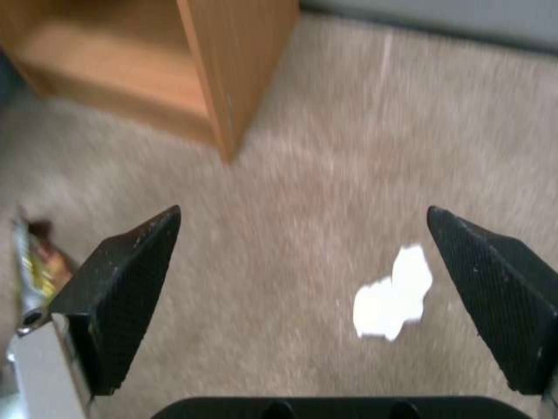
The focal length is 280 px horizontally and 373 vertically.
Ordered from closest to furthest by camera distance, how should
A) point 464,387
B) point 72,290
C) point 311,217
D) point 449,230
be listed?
point 72,290, point 449,230, point 464,387, point 311,217

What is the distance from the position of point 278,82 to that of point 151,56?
0.205m

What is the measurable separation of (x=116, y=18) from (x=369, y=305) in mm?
532

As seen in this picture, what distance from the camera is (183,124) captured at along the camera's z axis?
43.1 centimetres

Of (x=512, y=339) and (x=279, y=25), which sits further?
(x=279, y=25)

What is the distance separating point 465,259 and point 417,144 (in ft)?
1.189

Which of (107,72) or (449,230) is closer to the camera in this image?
(449,230)

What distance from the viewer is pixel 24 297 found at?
354 mm

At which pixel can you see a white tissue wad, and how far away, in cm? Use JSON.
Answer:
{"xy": [392, 294], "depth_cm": 32.4}

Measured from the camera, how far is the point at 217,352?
0.309 meters

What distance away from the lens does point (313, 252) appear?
13.93 inches

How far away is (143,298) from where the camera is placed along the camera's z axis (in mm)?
89

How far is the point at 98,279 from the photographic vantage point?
0.247 ft

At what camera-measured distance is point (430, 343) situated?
30.0cm

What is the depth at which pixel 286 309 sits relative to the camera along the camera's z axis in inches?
12.80

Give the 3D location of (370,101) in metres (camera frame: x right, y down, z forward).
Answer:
(0.150, -0.131, 0.464)

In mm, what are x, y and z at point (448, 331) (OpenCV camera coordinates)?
(183, 100, 304)

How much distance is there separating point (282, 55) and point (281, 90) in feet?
0.238
